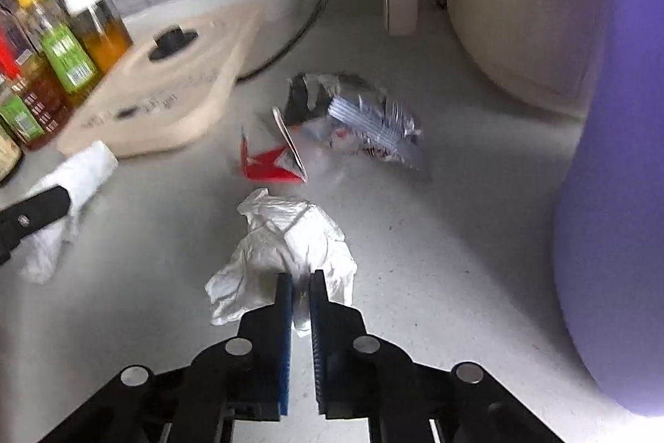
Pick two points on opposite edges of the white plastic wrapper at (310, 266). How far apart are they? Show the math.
Real size ≈ 4.8 cm
Edges: (232, 255), (354, 273)
Size in pixels = sqrt((354 - 232)^2 + (273 - 255)^2) = 123 px
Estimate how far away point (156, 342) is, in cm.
15.0
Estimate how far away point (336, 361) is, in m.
0.072
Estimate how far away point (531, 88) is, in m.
0.172
